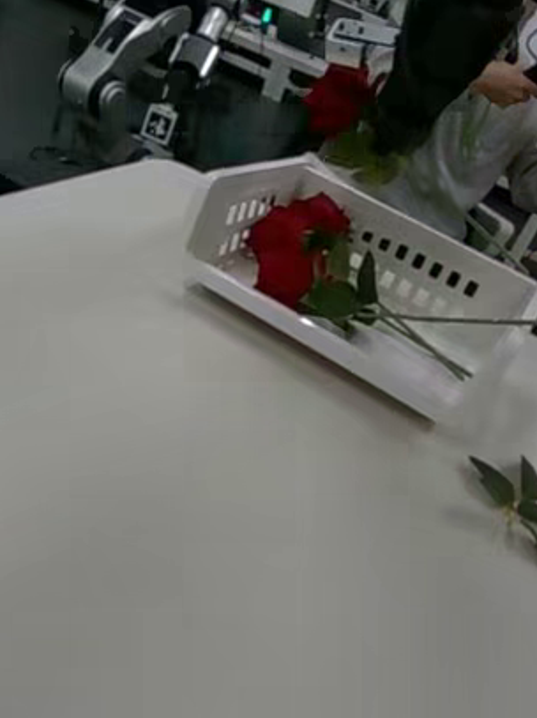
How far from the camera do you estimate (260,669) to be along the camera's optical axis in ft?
1.306

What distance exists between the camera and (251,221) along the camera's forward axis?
2.813 feet

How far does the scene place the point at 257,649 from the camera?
0.408 metres

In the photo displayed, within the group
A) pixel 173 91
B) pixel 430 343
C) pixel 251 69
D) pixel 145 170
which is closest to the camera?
pixel 430 343

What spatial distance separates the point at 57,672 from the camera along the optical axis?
0.355 meters

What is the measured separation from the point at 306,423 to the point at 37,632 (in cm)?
31.6

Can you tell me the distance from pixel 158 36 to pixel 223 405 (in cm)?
183.7

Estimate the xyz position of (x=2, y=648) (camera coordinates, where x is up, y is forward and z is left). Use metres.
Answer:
(-0.152, 0.356, 0.140)

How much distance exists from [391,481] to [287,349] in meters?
0.199

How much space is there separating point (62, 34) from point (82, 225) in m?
5.020

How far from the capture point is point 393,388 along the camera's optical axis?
67.6 cm

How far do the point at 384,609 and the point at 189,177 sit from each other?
31.50 inches

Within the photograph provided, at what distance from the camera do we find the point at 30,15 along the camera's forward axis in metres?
5.304

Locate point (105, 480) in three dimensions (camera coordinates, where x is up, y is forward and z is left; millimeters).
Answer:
(-85, 484, 115)

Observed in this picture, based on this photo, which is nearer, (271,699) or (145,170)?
(271,699)

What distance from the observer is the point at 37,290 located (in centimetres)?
66.2

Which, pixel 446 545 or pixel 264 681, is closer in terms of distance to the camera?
pixel 264 681

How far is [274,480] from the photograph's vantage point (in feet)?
1.792

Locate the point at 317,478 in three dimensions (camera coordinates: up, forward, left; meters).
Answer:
(-0.098, 0.567, -0.040)

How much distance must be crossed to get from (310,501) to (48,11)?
241.91 inches

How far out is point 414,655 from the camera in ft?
1.458

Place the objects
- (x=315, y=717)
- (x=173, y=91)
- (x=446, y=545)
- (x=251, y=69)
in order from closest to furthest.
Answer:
(x=315, y=717)
(x=446, y=545)
(x=173, y=91)
(x=251, y=69)

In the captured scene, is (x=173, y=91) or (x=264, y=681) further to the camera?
(x=173, y=91)
